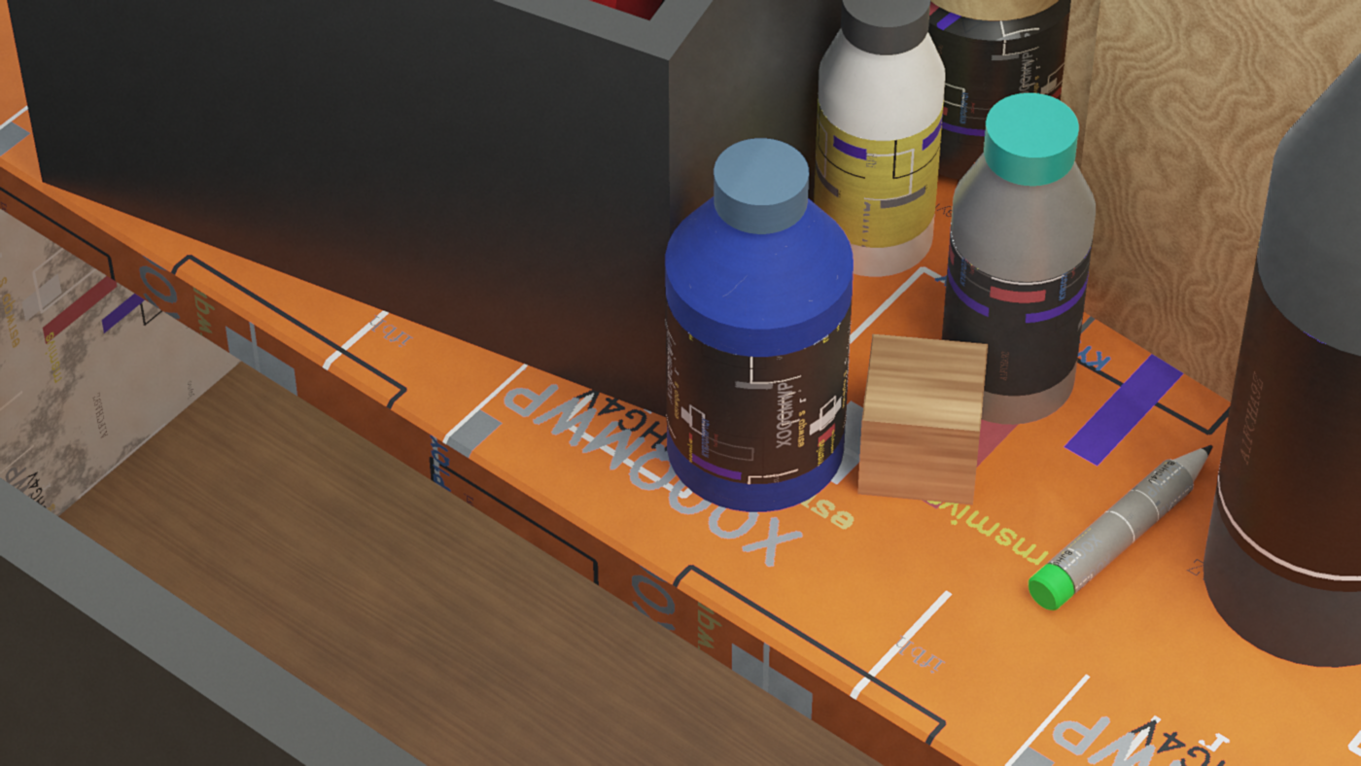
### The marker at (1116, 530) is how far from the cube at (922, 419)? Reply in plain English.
roughly 7.5 centimeters

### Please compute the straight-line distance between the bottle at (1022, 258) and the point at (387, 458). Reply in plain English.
Estimated: 120.4 centimeters.

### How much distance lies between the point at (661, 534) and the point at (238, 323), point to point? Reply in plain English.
It's about 18.4 centimeters.

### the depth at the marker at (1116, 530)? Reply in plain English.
116.9 centimeters, roughly.

